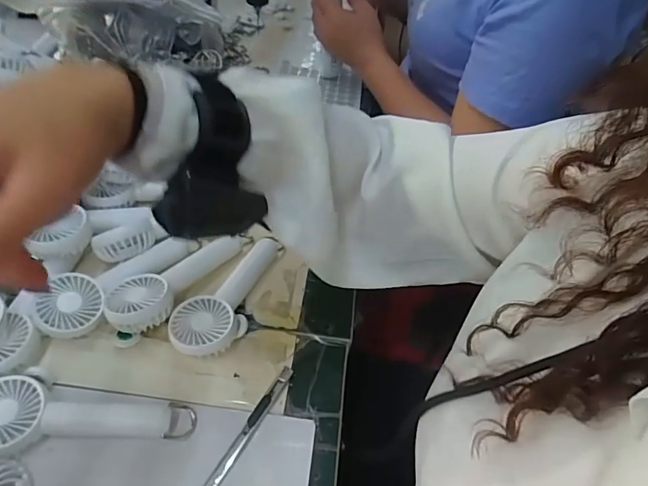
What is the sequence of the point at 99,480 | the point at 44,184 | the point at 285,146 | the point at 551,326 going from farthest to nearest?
the point at 99,480, the point at 285,146, the point at 551,326, the point at 44,184

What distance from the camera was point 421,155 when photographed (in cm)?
32.8

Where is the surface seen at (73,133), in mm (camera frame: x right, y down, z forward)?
(-111, -49, 210)

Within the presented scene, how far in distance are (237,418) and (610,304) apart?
0.30 meters

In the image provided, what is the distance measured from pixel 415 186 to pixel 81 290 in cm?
31.3

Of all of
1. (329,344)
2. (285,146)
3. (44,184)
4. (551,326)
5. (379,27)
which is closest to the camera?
(44,184)

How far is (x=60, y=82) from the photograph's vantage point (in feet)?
0.69

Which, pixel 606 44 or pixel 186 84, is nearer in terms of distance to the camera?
pixel 186 84

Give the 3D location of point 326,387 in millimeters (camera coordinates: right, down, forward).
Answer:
(3, 132, 425)

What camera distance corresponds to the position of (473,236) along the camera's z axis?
0.32 m

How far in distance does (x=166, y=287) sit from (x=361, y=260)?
0.19 m

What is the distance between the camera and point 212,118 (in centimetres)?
26.9

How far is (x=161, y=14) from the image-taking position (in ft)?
2.04

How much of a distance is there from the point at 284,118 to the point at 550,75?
0.33 m

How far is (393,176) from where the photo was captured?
0.33 meters

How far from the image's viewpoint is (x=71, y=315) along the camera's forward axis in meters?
0.42

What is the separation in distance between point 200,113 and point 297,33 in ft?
2.11

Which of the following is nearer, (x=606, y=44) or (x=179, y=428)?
(x=179, y=428)

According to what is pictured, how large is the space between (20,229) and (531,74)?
0.47 metres

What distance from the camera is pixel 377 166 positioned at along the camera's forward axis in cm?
34.5

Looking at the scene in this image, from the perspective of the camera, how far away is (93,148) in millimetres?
218

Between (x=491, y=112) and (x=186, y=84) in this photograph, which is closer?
(x=186, y=84)

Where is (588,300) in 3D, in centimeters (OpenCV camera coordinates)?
(12.7, 2.7, 22.0)
